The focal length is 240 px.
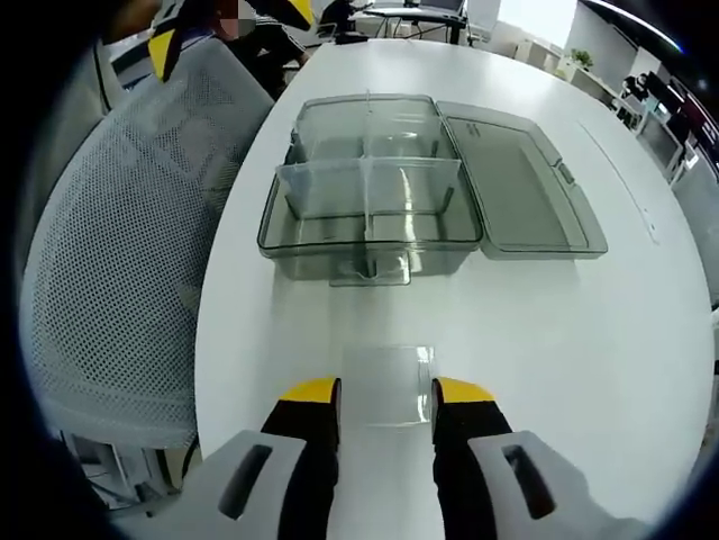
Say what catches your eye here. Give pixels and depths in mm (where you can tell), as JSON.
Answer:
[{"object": "hinged lid", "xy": [519, 191], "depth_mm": 167}, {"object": "smooth white table", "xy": [584, 338]}, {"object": "translucent grey-green plastic box", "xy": [371, 191], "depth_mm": 149}]

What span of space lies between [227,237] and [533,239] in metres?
0.242

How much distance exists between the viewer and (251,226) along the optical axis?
0.171 meters

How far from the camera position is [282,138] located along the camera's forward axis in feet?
0.718

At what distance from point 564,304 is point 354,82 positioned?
15.47 inches

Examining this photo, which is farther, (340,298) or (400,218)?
(400,218)

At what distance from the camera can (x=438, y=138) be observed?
0.162 metres

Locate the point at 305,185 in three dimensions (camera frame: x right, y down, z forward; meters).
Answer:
(-0.046, -0.056, 0.138)

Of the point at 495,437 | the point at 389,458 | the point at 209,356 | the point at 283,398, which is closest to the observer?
the point at 495,437

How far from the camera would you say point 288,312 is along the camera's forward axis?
144 millimetres

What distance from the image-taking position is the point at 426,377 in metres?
0.128

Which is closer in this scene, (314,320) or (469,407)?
(469,407)

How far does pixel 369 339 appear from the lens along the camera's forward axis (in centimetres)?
13.7

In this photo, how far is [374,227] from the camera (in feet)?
0.548

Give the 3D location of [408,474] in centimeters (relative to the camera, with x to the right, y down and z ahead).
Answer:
(1.8, 11.9, 10.3)

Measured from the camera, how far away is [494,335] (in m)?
0.136

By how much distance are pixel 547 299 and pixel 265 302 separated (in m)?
0.202

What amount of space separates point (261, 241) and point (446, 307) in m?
0.114
